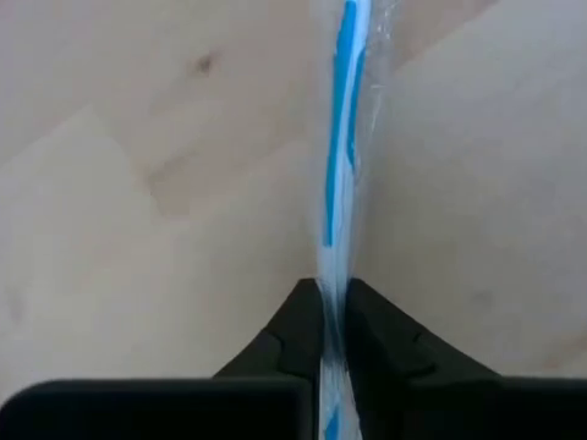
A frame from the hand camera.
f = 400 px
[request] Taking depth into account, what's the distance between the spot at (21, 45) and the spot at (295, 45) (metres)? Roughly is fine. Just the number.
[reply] 0.09
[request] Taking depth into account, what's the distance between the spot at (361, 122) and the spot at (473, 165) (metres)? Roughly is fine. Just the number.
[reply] 0.03
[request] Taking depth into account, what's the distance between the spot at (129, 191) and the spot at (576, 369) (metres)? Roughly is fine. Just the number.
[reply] 0.15
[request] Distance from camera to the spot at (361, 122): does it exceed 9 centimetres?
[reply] Yes
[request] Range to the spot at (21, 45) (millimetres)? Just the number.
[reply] 131
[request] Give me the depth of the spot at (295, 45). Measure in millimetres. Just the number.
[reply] 120
